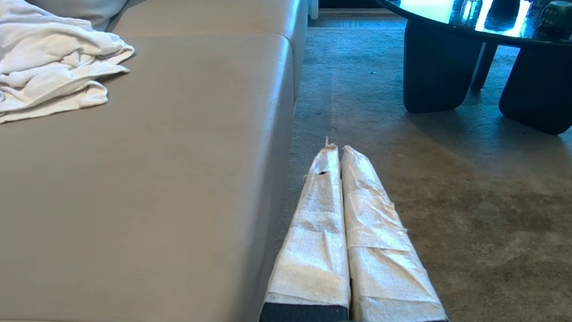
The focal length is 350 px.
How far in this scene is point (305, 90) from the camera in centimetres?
147.1

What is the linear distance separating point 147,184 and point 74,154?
146 millimetres

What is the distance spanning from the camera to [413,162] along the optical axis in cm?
109.8

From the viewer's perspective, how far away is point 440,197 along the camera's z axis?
976mm

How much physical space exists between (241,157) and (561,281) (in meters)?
0.808

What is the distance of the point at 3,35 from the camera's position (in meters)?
0.746

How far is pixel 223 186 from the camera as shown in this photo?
460 millimetres

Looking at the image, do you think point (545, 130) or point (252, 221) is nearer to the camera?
point (252, 221)

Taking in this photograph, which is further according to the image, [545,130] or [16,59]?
[545,130]

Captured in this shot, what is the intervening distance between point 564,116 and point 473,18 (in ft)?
1.851

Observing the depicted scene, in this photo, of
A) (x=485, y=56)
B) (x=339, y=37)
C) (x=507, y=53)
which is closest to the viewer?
(x=485, y=56)

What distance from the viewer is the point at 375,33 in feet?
6.315

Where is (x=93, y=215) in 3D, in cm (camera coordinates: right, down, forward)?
(-23.5, 6.8, 43.1)

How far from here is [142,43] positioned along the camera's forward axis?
0.845 meters

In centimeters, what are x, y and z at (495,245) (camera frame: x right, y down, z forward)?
(54.2, 21.7, 84.3)

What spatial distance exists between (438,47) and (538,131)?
49.0 cm

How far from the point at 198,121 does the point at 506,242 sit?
2.664 feet

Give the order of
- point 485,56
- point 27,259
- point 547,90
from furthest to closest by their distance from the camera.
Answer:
point 485,56 > point 547,90 > point 27,259

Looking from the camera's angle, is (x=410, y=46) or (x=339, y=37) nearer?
(x=410, y=46)

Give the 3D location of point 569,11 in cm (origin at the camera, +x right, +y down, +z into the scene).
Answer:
(67.7, -35.5, 78.9)

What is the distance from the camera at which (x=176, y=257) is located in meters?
0.380

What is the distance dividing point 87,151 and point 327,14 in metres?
1.968

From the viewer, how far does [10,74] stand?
2.259 ft
